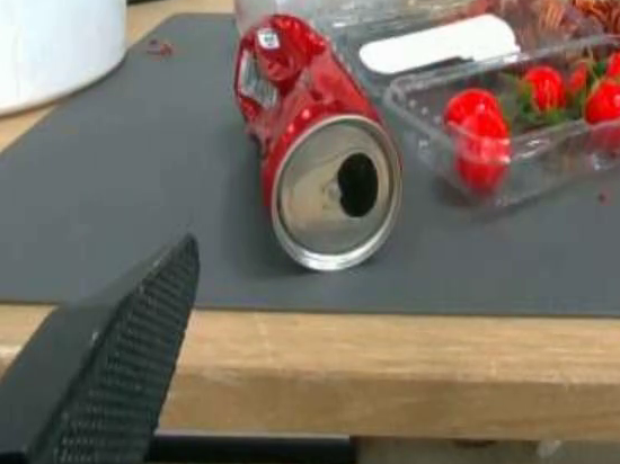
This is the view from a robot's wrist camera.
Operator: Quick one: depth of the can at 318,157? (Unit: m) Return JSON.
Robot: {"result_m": 0.211}
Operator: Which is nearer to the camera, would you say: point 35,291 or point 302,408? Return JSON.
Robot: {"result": "point 302,408"}
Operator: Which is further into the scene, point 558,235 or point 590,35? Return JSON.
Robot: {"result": "point 590,35"}
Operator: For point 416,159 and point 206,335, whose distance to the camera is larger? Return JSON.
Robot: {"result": "point 416,159"}
